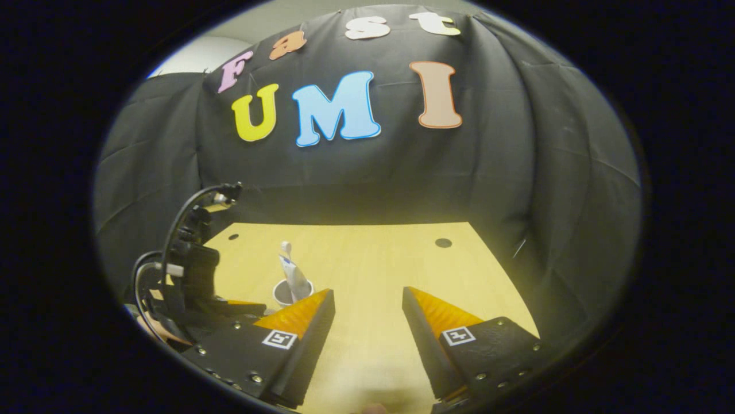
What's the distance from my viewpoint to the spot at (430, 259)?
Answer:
48.7 centimeters
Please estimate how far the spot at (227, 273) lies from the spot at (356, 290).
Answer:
44.3 centimeters
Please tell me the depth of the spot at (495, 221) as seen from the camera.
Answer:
62.7 centimeters
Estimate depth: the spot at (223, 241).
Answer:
66.5 centimeters
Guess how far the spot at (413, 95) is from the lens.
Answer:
49.3 centimeters
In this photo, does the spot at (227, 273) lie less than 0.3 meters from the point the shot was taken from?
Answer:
No
